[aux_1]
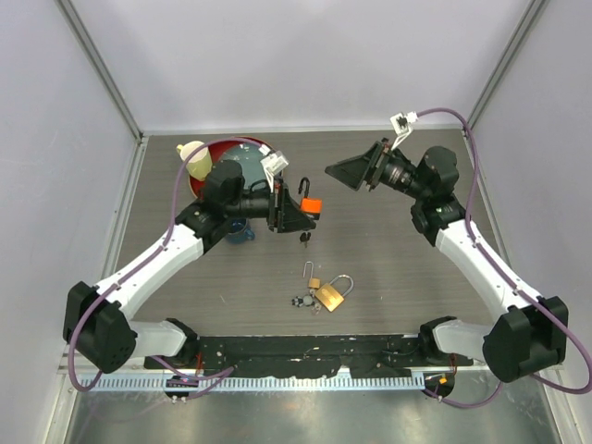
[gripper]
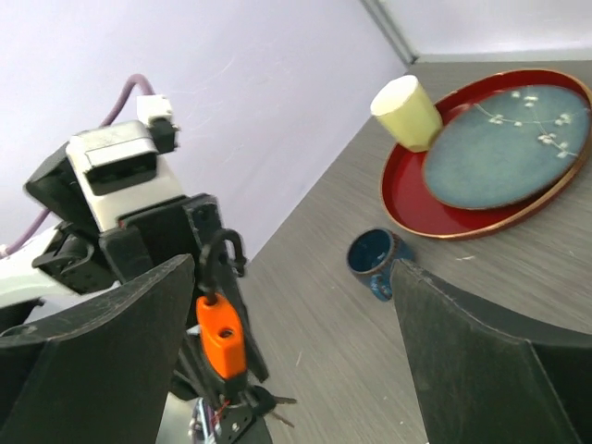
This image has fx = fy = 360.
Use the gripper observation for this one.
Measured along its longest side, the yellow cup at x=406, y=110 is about 119 mm.
